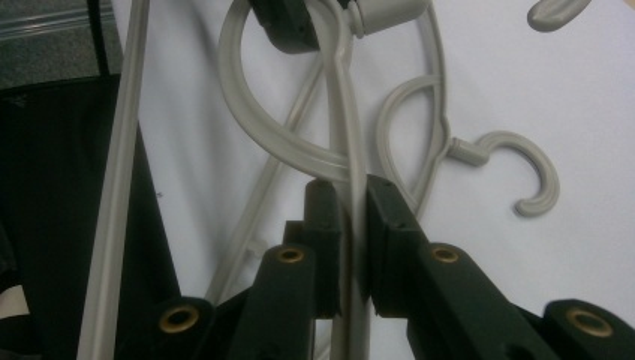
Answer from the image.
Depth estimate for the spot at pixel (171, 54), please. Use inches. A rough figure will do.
Its depth is about 9 in.
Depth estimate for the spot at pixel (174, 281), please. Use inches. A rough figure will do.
Its depth is about 7 in.
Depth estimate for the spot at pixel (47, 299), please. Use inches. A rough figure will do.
Its depth is about 8 in.
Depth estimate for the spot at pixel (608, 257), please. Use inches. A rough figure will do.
Its depth is about 8 in.
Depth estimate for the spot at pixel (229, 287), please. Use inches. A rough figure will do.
Its depth is about 7 in.
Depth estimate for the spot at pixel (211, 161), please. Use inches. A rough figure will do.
Its depth is about 8 in.
